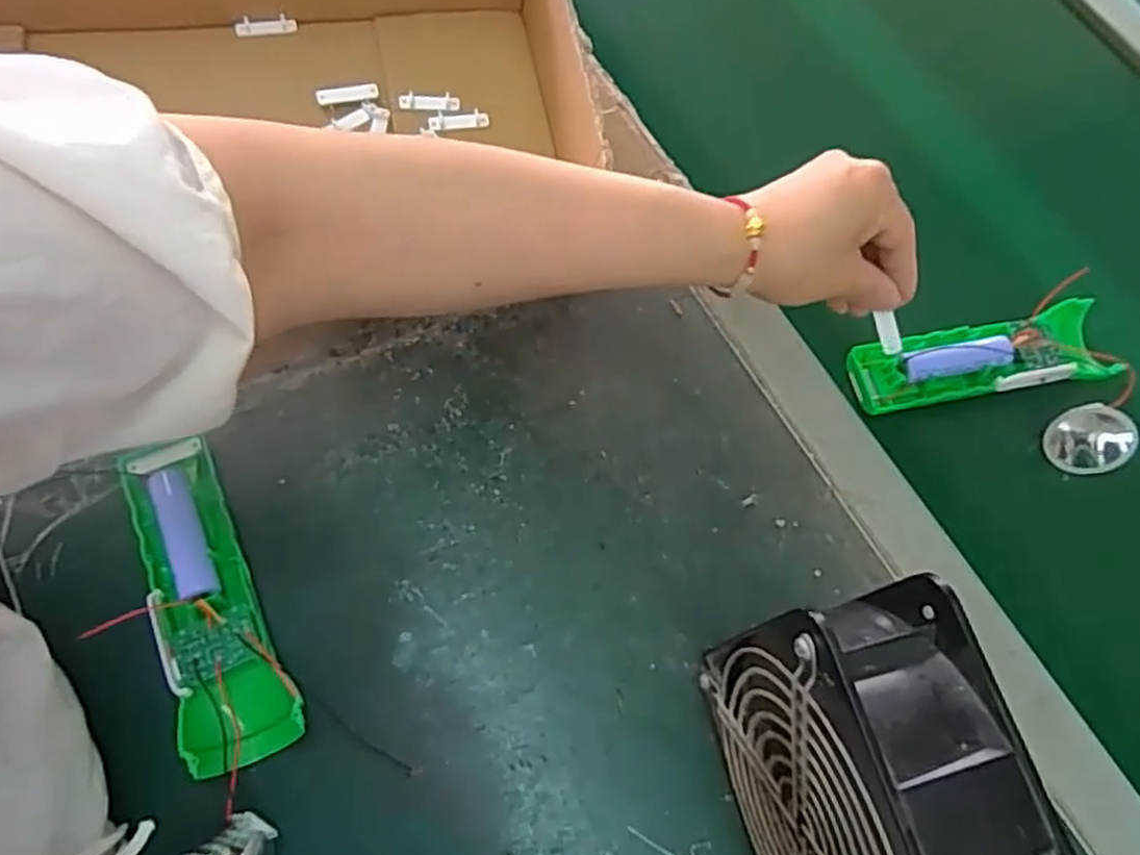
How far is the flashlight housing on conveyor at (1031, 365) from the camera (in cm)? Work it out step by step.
Edge pixels: (859, 405), (1122, 365)
True span ≈ 15.9 cm
Span in the image = sqrt((1122 - 859)^2 + (405 - 365)^2) = 266 px
Focal length ≈ 780 px
Distance = focal length * true span / span in the image = 780 * 15.9 / 266 = 46.6 cm
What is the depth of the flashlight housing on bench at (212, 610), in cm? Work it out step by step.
Edge pixels: (178, 443), (249, 767)
True span ≈ 16.0 cm
Span in the image = sqrt((249 - 178)^2 + (767 - 443)^2) = 332 px
Distance = focal length * true span / span in the image = 780 * 16.0 / 332 = 37.6 cm
